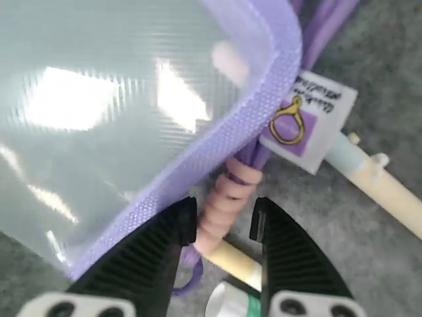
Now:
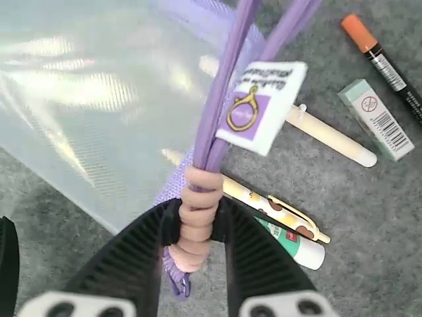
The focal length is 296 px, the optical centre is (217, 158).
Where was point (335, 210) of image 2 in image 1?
[381, 304]
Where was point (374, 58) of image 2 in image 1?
out of view
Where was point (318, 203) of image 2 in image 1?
[359, 293]
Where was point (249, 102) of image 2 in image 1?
moved
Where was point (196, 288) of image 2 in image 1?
out of view
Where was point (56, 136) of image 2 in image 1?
out of view
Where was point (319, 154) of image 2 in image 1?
[379, 229]
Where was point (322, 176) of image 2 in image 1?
[374, 260]
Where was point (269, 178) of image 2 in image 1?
hidden
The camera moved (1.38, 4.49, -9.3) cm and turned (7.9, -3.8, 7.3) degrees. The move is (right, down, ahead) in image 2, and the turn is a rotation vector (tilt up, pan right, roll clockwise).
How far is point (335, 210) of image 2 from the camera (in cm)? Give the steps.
In image 1: (381, 304)
Lens distortion: small
With the camera's turn undone = (381, 304) rotated by (-7.9, 3.8, -7.3) degrees = (445, 340)
Disparity in y = 340 − 210 = 130 px
Pixels from centre = 340 − 158 = 182 px
Depth = (focal length × move down − pixels from centre × move ahead) / disparity = (296 × 4.49 − 182 × (-9.3)) / 130 = (1329.04 − (-1692.6)) / 130 = 3021.64 / 130 = 23.2 cm
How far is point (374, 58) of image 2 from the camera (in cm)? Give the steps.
In image 1: out of view, so can't triangulate
Depth ≈ 20.0 cm
